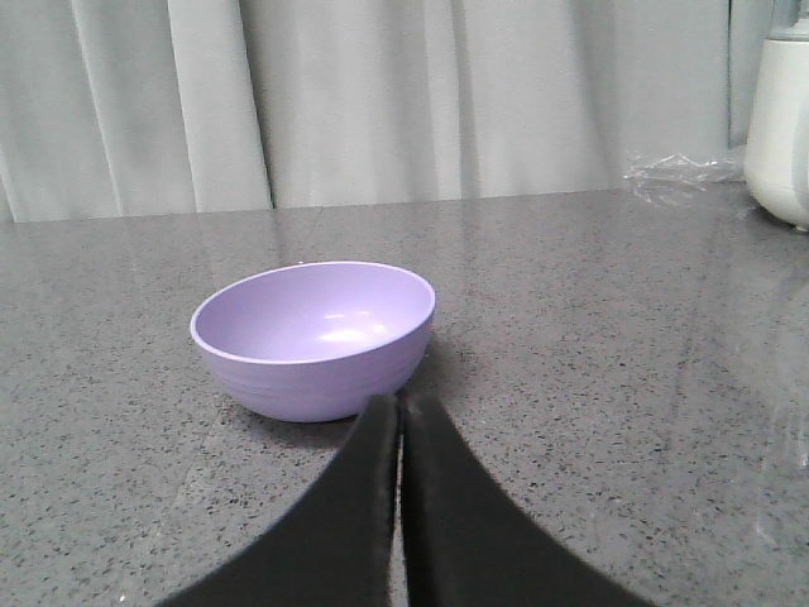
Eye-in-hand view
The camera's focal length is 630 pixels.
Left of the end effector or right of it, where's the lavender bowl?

Left.

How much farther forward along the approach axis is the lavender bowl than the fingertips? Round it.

Around 0.25 meters.

